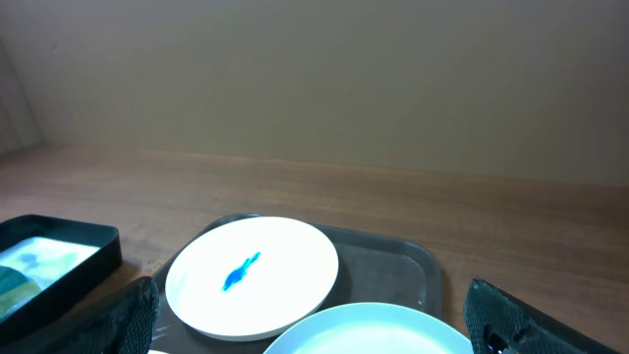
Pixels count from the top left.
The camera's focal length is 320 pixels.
What's the spatial distance between point column 133, row 61 and point column 163, row 195? In inches, please. 13.4in
What distance separates point column 133, row 61 from the camera? In inches, please. 27.2in
Say the depth of point column 217, row 263. In inches, please. 14.9in
